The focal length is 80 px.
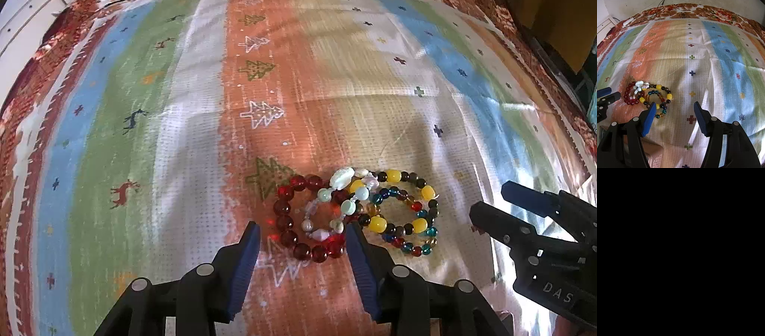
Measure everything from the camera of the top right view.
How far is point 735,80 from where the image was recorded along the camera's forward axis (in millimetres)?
183

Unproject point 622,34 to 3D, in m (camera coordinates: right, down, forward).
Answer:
(-0.458, -0.401, 0.415)

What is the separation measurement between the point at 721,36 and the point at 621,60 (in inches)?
18.52

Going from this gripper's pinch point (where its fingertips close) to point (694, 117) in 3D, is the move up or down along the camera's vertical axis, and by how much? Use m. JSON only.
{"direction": "down", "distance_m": 0.030}

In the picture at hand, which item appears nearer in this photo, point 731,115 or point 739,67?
point 731,115

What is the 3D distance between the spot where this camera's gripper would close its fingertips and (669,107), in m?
0.046

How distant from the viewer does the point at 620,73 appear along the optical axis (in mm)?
226

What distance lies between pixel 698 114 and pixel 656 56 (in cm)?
22.7

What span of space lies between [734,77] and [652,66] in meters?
0.243

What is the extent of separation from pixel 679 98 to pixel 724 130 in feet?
0.406

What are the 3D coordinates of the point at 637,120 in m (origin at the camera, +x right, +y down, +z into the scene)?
(-0.045, 0.038, 0.068)

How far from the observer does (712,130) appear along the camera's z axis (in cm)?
6.3

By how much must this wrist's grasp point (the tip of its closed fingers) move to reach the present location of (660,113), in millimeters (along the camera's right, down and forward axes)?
(-37, 28, 31)

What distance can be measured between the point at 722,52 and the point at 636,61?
30.8 cm

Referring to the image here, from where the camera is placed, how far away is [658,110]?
0.166 metres

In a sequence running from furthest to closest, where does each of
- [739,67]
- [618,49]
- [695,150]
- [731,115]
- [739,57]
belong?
[618,49], [739,57], [739,67], [731,115], [695,150]

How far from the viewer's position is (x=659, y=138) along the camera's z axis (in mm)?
135

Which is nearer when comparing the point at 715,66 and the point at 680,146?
the point at 680,146

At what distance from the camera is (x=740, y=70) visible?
19.7 cm

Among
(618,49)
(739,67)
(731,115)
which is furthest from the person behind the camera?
(618,49)

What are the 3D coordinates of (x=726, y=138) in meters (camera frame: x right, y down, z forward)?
(0.102, 0.120, 0.123)

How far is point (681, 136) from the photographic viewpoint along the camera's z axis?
13.3 centimetres

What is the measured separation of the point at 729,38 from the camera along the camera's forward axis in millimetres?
288

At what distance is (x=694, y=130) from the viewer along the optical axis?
0.448ft

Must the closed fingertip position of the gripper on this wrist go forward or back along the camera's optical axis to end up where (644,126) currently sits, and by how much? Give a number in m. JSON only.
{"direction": "back", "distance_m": 0.064}

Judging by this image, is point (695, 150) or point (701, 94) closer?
point (695, 150)
